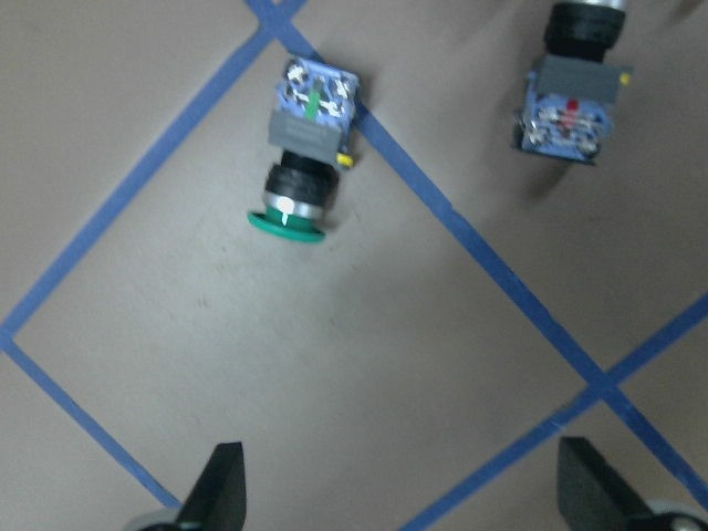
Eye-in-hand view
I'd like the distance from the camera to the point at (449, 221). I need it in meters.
Looks like 0.251 m.

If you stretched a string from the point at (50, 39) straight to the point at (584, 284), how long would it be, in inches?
11.5 in or so.

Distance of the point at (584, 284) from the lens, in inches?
9.8 in from the camera.

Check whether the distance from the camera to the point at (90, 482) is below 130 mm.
No

